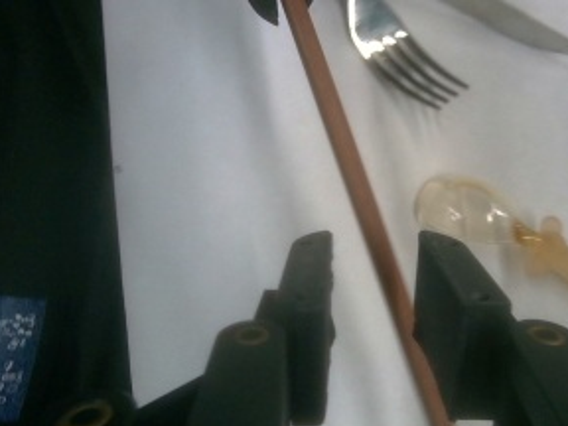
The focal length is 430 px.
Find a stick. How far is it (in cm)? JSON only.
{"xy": [306, 40], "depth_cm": 17.1}
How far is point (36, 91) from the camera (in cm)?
19.3
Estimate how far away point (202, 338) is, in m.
0.167
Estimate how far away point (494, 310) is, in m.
0.074
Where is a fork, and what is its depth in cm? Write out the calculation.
Position in the image: (391, 52)
Edge pixels: (378, 72), (411, 40)
Size in pixels = sqrt((411 - 378)^2 + (72 - 40)^2) = 46 px
True size ≈ 2.1 cm
Distance from the camera = focal length * true size / size in pixels = 430 * 2.1 / 46 = 19.6 cm
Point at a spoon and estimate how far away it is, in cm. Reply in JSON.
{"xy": [464, 212], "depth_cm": 18.3}
